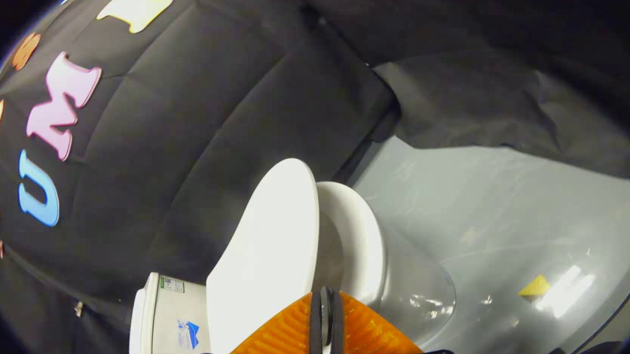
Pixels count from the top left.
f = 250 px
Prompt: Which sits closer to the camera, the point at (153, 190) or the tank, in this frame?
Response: The tank

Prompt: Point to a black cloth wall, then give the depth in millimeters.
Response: (200, 129), 658 mm

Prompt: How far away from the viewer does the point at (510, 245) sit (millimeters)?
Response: About 392 mm

